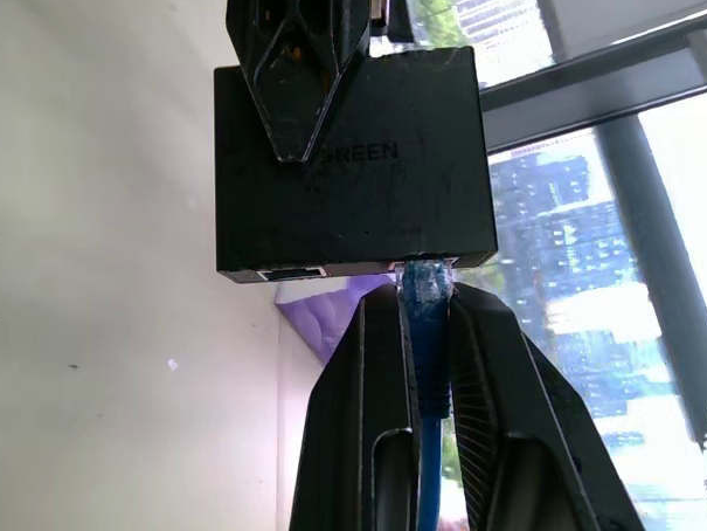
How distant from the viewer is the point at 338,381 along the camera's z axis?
0.07 meters

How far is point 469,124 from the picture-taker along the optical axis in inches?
4.09

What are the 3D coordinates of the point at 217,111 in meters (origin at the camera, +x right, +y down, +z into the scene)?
(-0.032, -0.036, 0.107)

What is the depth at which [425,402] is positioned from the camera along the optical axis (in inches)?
3.50

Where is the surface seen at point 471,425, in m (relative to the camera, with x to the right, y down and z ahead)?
(0.018, 0.024, 0.070)

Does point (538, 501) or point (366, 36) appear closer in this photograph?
point (538, 501)

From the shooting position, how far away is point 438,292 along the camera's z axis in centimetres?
9.6

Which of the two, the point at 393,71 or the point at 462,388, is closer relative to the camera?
the point at 462,388

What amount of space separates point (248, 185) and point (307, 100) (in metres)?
0.02

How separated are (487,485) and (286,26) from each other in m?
0.10

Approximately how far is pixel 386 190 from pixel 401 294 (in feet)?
0.08

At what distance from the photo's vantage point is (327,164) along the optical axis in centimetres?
10.3

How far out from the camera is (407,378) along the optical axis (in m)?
0.07

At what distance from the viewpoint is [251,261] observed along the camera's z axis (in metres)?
0.10

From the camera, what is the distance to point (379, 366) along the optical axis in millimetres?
70

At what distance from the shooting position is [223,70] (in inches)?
4.34

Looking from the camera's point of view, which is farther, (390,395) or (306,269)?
(306,269)

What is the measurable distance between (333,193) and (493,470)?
0.06 m

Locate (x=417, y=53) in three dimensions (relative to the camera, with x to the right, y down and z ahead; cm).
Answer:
(1.5, -5.0, 10.8)

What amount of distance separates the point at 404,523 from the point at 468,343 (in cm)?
2.9
